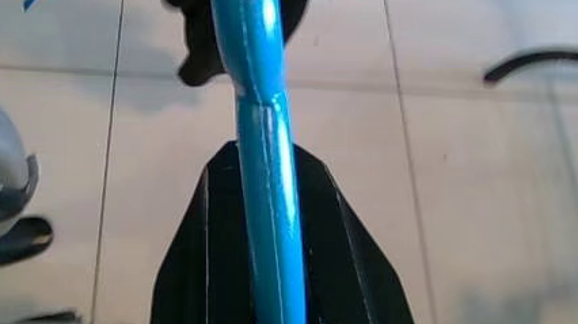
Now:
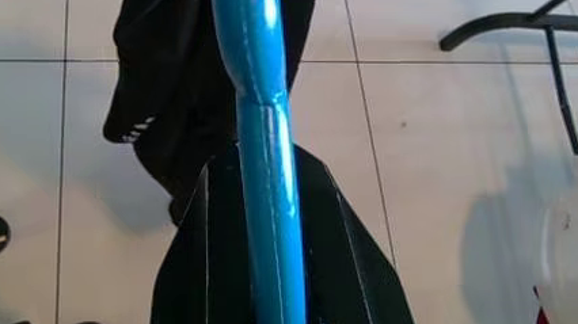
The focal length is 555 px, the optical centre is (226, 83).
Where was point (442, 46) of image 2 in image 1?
[487, 79]
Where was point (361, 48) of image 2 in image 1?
[404, 78]
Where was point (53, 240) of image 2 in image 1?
[93, 246]
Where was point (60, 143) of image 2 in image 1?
[105, 152]
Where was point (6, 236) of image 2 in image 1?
[48, 238]
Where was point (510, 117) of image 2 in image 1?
[556, 155]
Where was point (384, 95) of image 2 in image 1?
[426, 126]
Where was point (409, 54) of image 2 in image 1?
[452, 87]
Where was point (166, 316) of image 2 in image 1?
on the gripper
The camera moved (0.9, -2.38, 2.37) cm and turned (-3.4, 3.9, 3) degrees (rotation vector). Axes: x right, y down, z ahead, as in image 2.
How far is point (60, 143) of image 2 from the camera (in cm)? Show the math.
In image 1: (105, 152)
Lens distortion: small
With the camera's turn undone = (105, 152) rotated by (3.4, -3.9, -3) degrees = (69, 127)
Disparity in y = 127 - 143 = -16 px
Pixels from centre = 127 - 83 = 44 px
Depth = (focal length · move down - pixels from centre · move ahead) / disparity = (555 · (-2.38) - 44 · 2.37) / (-16) = (-1320.9 - 104.28) / (-16) = -1425.18 / (-16) = 89.1 cm
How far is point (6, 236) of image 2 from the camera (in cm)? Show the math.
In image 1: (48, 238)
Lens distortion: small
With the camera's turn undone = (48, 238) rotated by (3.4, -3.9, -3) degrees = (16, 216)
Disparity in y = 216 - 236 = -20 px
Pixels from centre = 216 - 83 = 133 px
Depth = (focal length · move down - pixels from centre · move ahead) / disparity = (555 · (-2.38) - 133 · 2.37) / (-20) = (-1320.9 - 315.21) / (-20) = -1636.11 / (-20) = 81.8 cm
